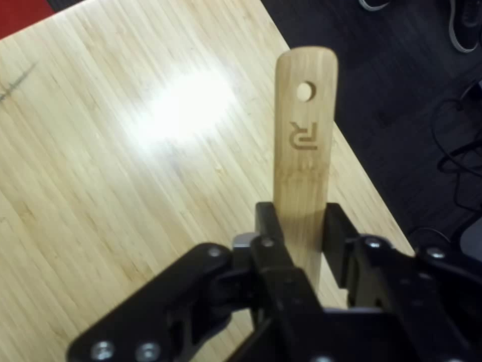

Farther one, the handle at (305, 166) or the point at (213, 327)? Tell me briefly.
the handle at (305, 166)
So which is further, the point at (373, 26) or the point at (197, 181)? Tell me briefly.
Probably the point at (373, 26).
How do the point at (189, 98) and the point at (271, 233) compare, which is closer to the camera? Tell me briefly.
The point at (271, 233) is closest.
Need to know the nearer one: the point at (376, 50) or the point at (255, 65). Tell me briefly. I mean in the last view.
That would be the point at (255, 65).
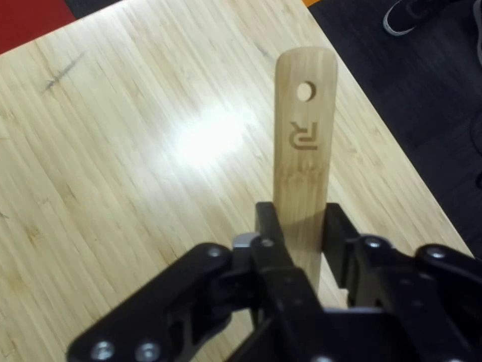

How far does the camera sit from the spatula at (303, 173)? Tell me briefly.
Roughly 6.1 inches from the viewpoint.
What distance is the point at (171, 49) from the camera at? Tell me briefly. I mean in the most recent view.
11.6 inches from the camera.
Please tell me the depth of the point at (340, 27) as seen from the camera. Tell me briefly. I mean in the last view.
Estimated at 52.0 inches.
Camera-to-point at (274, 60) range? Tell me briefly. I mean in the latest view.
12.1 inches or so.
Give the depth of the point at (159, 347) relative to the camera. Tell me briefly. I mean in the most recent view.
That's 3.3 inches.
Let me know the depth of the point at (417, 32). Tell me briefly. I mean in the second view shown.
About 53.5 inches from the camera.
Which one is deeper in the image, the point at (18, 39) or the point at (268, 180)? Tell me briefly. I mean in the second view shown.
Farther: the point at (18, 39)
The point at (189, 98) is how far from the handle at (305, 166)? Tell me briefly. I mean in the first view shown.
Approximately 6.6 inches.
